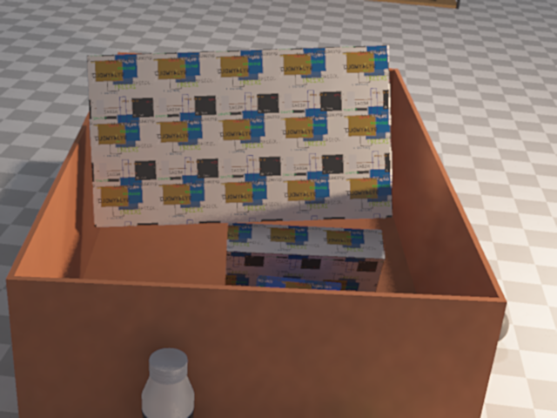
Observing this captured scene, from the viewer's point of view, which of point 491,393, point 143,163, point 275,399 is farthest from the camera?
point 143,163

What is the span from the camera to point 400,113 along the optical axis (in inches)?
45.15

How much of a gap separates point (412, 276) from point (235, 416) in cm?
36.8

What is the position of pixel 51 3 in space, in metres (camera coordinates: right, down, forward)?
(-0.552, -0.501, 2.052)

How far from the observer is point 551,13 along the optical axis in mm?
2310

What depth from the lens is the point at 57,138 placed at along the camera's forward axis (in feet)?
4.361

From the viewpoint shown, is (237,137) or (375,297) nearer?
(375,297)

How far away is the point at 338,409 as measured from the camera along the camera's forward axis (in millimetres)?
729

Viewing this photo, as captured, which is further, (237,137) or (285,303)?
(237,137)

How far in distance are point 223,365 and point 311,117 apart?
0.307 m

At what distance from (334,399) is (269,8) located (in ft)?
5.187

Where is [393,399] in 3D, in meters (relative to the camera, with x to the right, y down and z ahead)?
(0.099, 0.164, 0.725)

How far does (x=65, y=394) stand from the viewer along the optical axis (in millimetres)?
714

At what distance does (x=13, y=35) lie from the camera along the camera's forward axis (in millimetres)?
1798

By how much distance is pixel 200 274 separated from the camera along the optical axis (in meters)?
0.998

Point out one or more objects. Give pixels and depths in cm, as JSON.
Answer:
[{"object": "box", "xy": [305, 254], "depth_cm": 88.7}]

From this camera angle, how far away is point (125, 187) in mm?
900

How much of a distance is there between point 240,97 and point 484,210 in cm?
47.5
